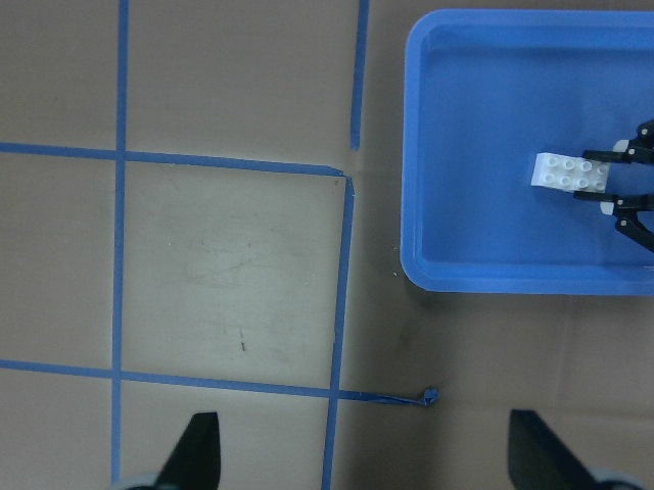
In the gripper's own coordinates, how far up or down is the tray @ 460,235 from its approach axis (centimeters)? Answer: Up by 3 cm.
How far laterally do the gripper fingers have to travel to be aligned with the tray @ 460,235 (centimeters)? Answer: Right by 12 cm.
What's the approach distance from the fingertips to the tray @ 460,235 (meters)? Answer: 0.34 m.
